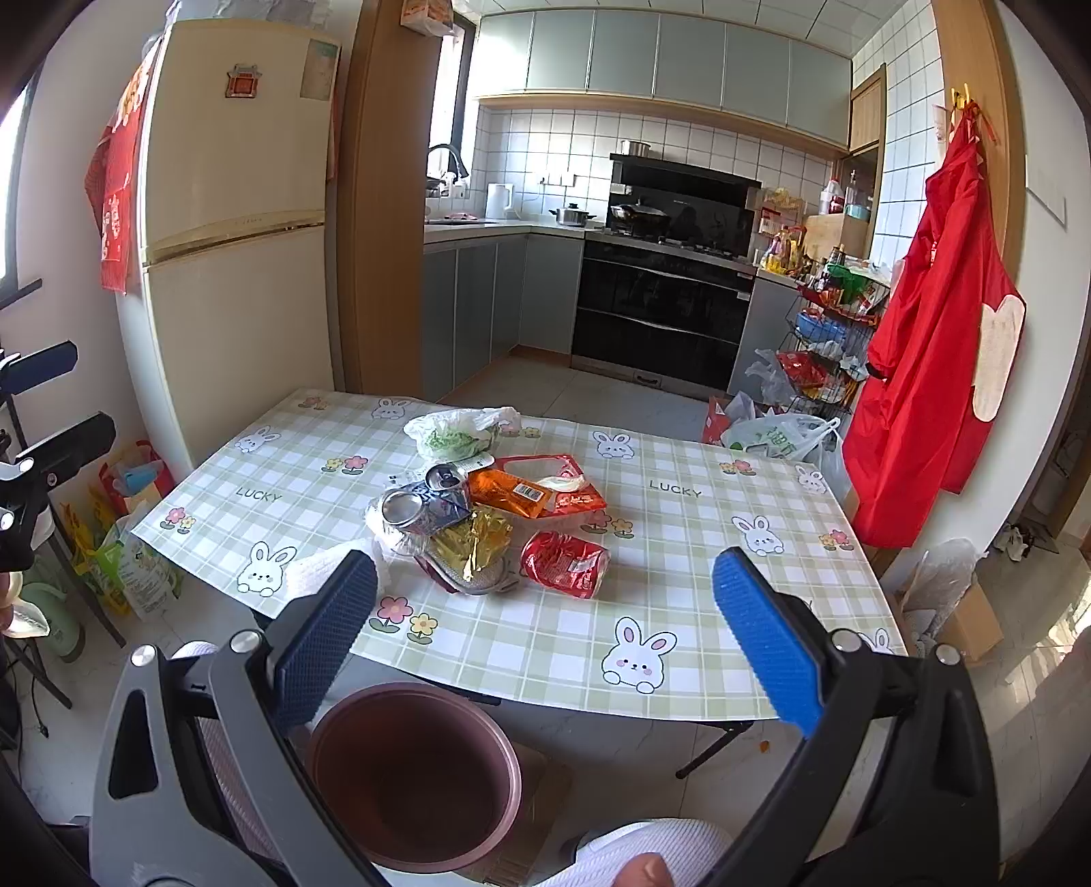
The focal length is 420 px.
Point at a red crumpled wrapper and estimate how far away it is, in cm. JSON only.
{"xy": [565, 562], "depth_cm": 49.2}
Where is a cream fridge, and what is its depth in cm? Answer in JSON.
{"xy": [232, 205], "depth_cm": 55.8}
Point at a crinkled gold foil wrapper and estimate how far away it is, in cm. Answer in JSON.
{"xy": [477, 542], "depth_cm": 47.6}
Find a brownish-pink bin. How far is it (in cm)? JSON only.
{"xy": [410, 778], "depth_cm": 47.4}
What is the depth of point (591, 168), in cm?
230.6
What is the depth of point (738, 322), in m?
1.97
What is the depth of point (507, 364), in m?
2.33
